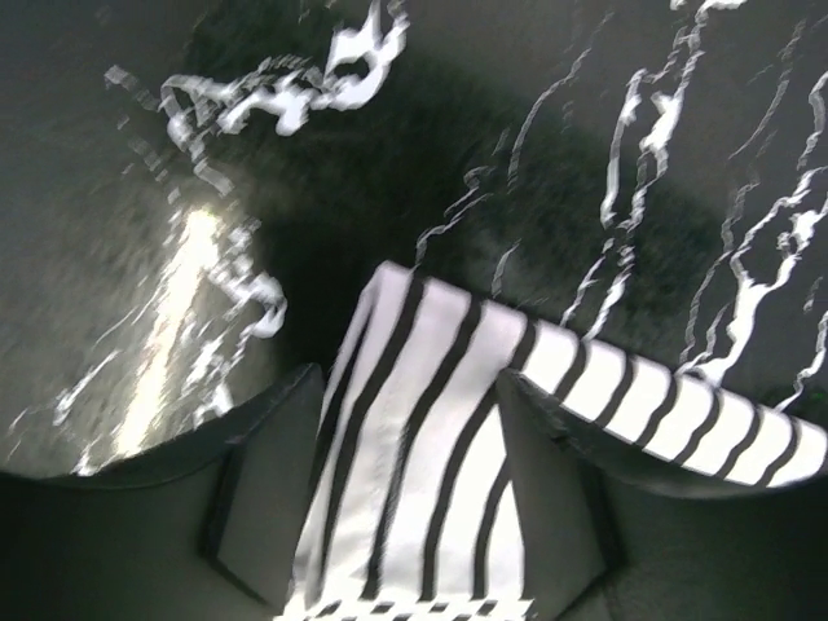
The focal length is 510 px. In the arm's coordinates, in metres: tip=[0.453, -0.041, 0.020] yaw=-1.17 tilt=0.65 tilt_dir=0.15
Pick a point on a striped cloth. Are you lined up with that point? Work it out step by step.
Striped cloth: at (412, 531)
Going straight down, the gripper lands at: (409, 380)
Error right in the picture: about 0.000 m
Error up in the picture: about -0.047 m
Picture right, in the arm's axes = (cos(yaw), sin(yaw)) = (cos(-1.17), sin(-1.17)) = (0.390, -0.921)
Picture up, in the arm's axes = (-sin(yaw), cos(yaw)) = (0.921, 0.390)
Move = error right * picture right + error up * picture up = 0.000 * (0.390, -0.921) + (-0.047) * (0.921, 0.390) = (-0.043, -0.018) m
Target = tip + move = (0.453, -0.041) + (-0.043, -0.018) = (0.410, -0.059) m
Distance to move = sqrt((-0.043)^2 + (-0.018)^2) = 0.047 m
Lined up (within 0.02 m)? 0.047 >= 0.02, so no
